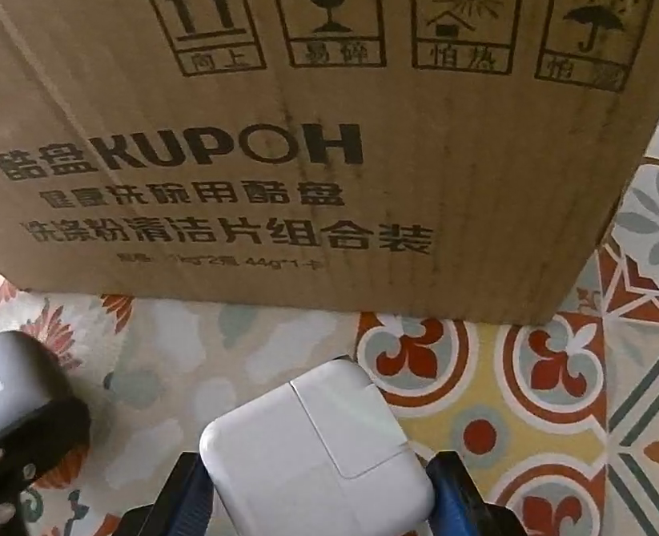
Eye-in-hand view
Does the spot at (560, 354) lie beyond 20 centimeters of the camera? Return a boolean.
false
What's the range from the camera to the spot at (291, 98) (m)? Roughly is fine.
0.09 meters
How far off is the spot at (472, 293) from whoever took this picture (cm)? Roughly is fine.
15 centimeters
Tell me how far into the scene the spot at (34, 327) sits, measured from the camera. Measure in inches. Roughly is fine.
8 inches
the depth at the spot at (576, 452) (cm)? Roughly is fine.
14 centimeters
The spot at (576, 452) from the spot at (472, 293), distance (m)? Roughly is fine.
0.06 meters
